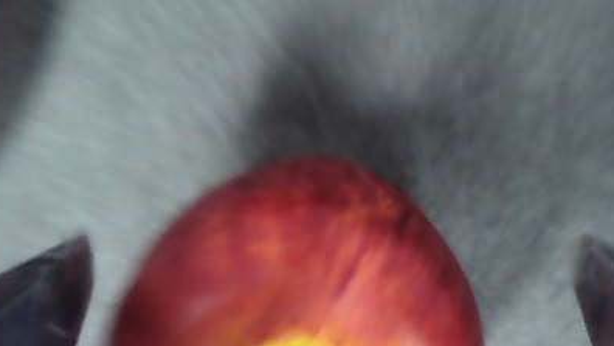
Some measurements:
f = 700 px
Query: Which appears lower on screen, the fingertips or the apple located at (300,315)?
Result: the apple located at (300,315)
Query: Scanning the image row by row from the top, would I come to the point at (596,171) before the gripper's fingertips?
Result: yep
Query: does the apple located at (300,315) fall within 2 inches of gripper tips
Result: yep
